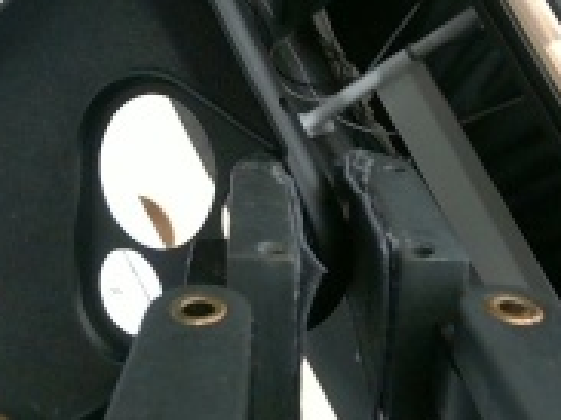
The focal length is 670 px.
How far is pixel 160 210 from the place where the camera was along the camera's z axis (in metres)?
0.450

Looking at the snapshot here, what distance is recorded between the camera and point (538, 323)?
0.232ft

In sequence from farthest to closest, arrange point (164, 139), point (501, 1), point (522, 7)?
1. point (522, 7)
2. point (501, 1)
3. point (164, 139)

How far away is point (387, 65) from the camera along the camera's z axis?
1.604 m

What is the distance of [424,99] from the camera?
1.626m

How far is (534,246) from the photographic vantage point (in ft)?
6.252

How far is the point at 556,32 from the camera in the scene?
1.196 m

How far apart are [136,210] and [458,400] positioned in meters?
0.371

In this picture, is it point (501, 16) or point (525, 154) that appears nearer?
point (501, 16)

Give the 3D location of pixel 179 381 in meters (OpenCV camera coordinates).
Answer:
(-0.009, 0.015, 0.061)

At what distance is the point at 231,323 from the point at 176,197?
1.331ft

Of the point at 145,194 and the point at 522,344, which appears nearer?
the point at 522,344

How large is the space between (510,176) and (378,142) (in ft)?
1.296

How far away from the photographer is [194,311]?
0.072 meters

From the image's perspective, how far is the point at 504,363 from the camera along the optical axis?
2.54 inches

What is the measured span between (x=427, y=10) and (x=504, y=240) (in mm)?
636

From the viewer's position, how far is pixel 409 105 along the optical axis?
165.8 centimetres

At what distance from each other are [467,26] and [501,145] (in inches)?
19.02

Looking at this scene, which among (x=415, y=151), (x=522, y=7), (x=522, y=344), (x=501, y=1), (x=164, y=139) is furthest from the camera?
(x=415, y=151)

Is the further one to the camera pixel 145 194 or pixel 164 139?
pixel 164 139

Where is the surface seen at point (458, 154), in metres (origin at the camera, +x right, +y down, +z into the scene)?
(0.434, -0.137, 1.634)

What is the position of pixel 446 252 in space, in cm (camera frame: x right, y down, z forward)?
(1.9, 0.5, 7.9)
